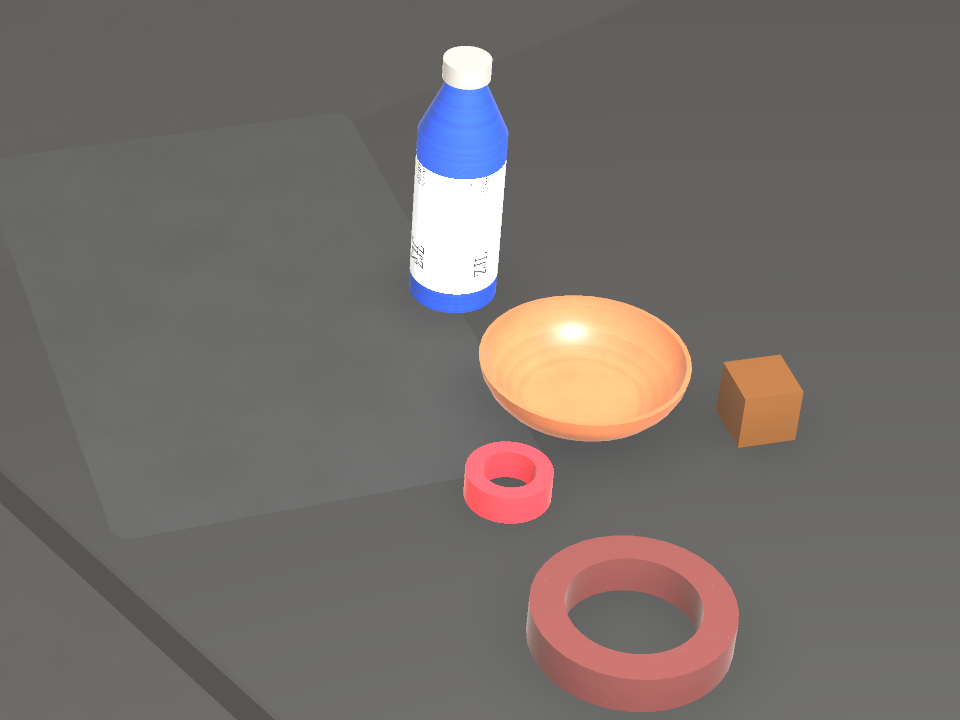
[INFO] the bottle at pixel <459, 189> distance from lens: 1.56 metres.
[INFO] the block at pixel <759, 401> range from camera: 1.51 metres.
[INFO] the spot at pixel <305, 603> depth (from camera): 1.40 metres.
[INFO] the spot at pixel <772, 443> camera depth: 1.53 metres.
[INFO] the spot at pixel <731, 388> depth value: 1.53 metres.
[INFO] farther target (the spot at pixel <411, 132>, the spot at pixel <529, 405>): The spot at pixel <411, 132>.
